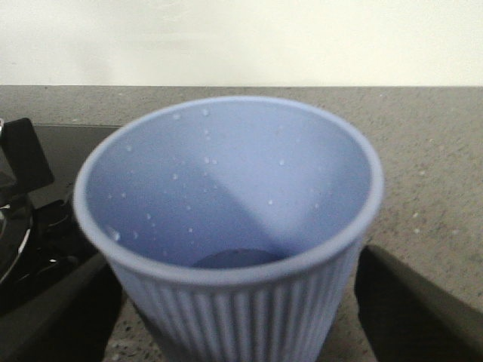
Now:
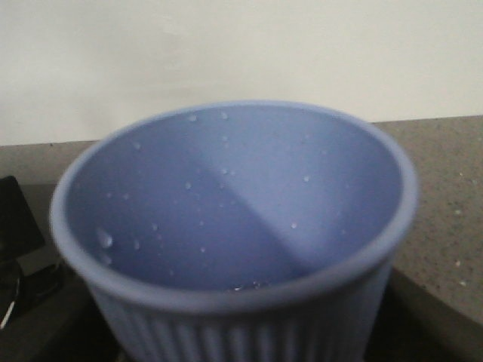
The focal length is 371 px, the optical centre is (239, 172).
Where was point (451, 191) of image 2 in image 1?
[420, 155]
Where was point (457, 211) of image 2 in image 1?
[422, 172]
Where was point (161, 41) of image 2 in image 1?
out of view
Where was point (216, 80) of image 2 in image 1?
[213, 34]
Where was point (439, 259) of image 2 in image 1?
[401, 211]
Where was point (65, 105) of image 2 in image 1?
[61, 49]
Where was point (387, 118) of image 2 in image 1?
[371, 84]
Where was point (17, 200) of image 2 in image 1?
[30, 139]
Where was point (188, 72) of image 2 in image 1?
[186, 24]
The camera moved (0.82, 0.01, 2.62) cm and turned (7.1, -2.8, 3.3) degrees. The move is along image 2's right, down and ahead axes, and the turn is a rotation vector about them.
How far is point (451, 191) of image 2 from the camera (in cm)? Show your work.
In image 1: (420, 155)
Lens distortion: small
Corrected for the turn = (420, 155) rotated by (-7.1, 2.8, -3.3) degrees = (443, 190)
Shift in x = 443 - 451 = -8 px, too small to triangulate
Depth: about 27.8 cm
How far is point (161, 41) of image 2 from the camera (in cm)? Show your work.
In image 1: out of view, so can't triangulate
Depth: about 34.9 cm
